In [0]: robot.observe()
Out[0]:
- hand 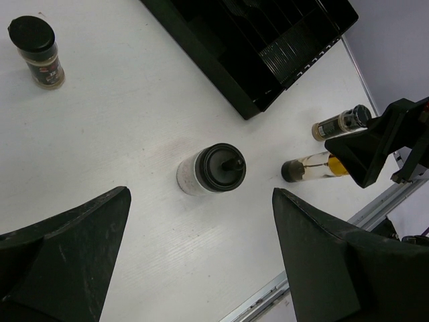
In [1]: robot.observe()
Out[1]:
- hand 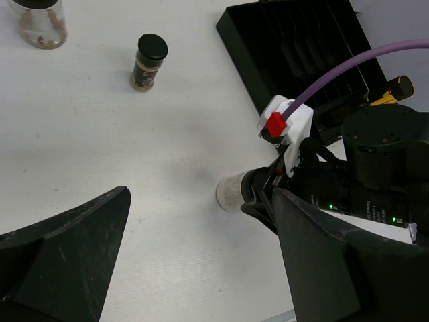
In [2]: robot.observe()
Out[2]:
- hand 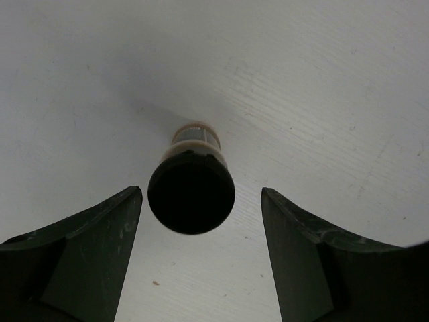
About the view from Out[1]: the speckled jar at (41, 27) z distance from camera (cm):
36
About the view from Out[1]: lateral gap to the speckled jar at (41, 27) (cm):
left: 23
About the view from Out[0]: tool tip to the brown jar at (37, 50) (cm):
25
